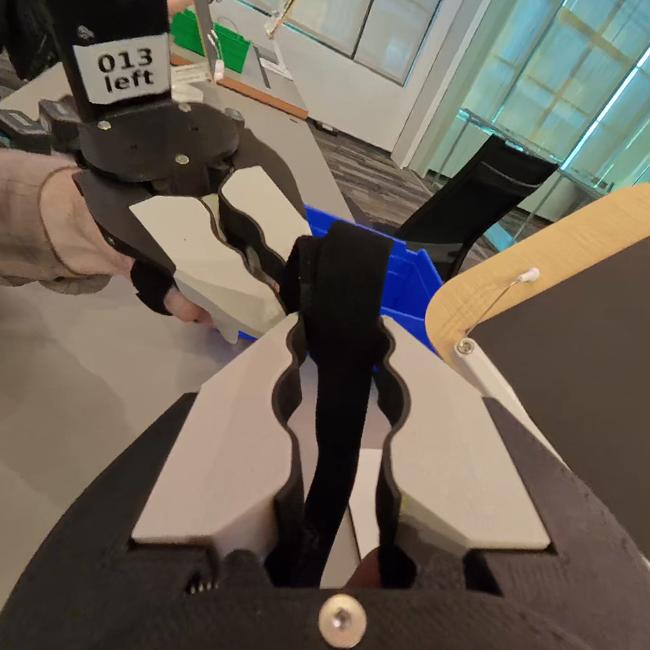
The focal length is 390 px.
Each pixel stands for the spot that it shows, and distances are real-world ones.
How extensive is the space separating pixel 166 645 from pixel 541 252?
34.1cm

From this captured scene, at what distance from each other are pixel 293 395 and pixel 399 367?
0.029 meters

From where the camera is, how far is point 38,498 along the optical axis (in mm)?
257

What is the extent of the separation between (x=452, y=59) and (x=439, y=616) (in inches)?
216.51

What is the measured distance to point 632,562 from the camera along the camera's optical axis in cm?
5.5

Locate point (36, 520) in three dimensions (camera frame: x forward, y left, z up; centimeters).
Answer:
(24.7, 18.5, -12.8)

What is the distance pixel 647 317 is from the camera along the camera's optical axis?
0.808 ft

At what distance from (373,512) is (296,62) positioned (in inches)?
200.51

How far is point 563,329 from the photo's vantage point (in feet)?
0.858

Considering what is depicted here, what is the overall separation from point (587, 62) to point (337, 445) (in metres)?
6.518

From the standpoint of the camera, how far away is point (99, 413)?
1.050 feet

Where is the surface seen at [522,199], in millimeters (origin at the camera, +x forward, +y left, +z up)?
(1295, -660, 408)

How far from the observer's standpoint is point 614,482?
19.8 cm

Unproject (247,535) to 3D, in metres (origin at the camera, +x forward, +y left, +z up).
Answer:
(0.064, 0.013, -0.036)

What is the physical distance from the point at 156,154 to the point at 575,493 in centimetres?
20.4

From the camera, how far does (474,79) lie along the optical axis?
4643 millimetres

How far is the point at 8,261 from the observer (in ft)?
0.966

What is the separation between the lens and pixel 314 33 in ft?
14.463
